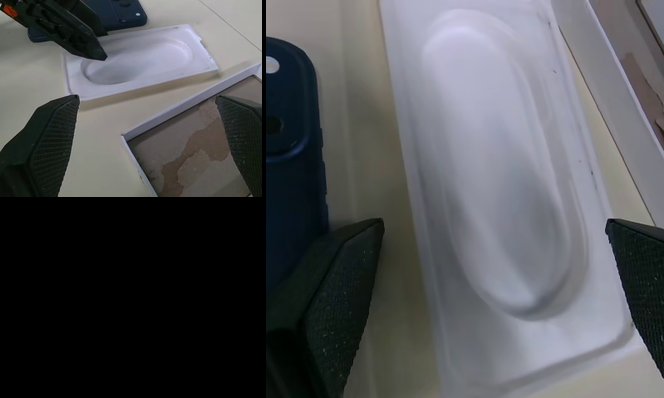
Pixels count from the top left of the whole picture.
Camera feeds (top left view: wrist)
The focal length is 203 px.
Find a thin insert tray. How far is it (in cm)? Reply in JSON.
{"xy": [138, 60], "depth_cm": 25.2}
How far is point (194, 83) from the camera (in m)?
0.229
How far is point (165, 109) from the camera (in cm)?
19.3
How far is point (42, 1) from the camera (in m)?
0.162
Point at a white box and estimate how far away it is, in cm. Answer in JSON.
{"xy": [210, 155], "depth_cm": 18.0}
